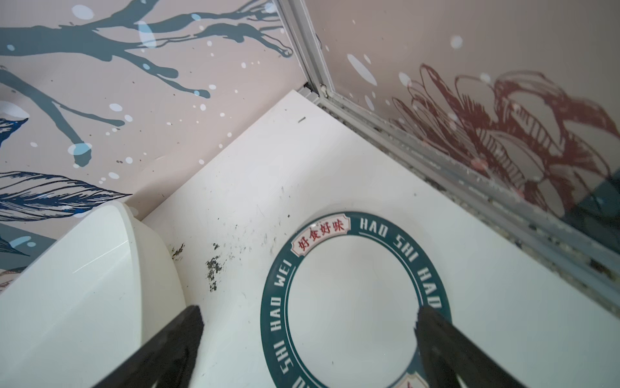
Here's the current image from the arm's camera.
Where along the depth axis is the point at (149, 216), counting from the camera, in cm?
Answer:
43.5 cm
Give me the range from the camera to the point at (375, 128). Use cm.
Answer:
38.7 cm
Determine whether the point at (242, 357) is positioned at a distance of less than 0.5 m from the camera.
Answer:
yep
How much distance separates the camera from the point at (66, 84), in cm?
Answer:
30.4 cm
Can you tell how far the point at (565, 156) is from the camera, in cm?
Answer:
17.8 cm
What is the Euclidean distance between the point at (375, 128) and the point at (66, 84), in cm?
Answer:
46.7 cm
